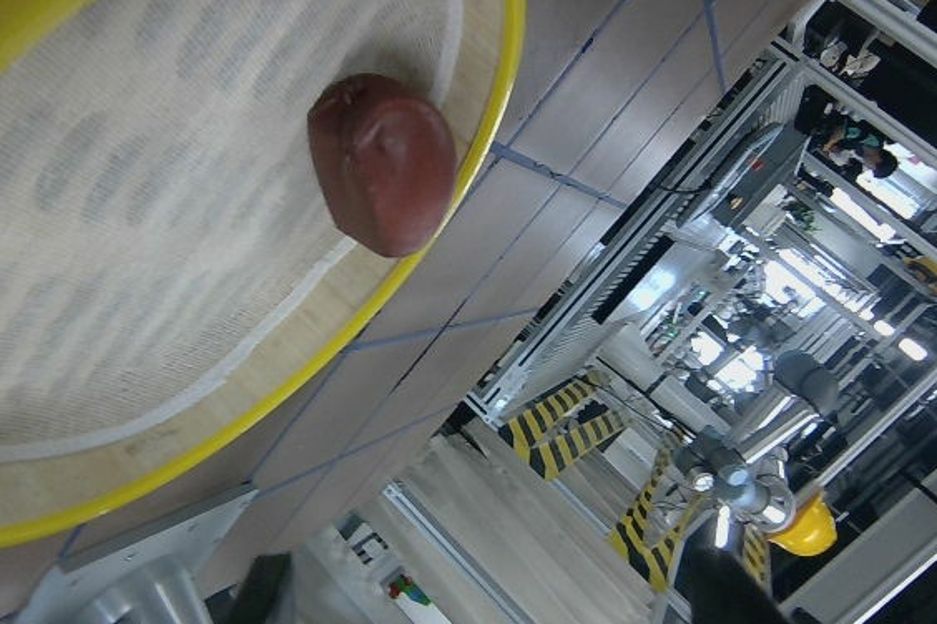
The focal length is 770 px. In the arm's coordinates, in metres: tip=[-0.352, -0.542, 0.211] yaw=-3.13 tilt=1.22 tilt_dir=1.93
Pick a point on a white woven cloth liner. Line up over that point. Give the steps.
White woven cloth liner: pixel (117, 221)
Where the gripper would land: (105, 168)
Gap right in the image ~ -0.006 m
Gap up in the image ~ -0.022 m
Image right, in the arm's axes = (cos(yaw), sin(yaw)) = (cos(-3.13), sin(-3.13)) = (-1.000, -0.012)
Image up, in the arm's axes = (-sin(yaw), cos(yaw)) = (0.012, -1.000)
Move = gap right * image right + gap up * image up = -0.006 * (-1.000, -0.012) + (-0.022) * (0.012, -1.000) = (0.006, 0.022) m
Target = tip + move = (-0.352, -0.542) + (0.006, 0.022) = (-0.346, -0.520) m
Length of the move = sqrt(0.006**2 + 0.022**2) = 0.023 m
Lined up before the move (within 0.02 m)? 0.023 >= 0.02, so no
